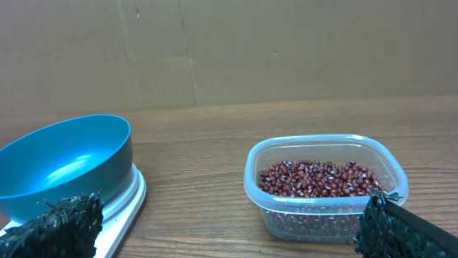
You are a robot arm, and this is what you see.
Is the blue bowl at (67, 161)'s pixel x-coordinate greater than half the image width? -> no
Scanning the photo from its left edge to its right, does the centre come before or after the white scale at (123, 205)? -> after
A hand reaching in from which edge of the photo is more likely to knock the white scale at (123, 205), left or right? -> left
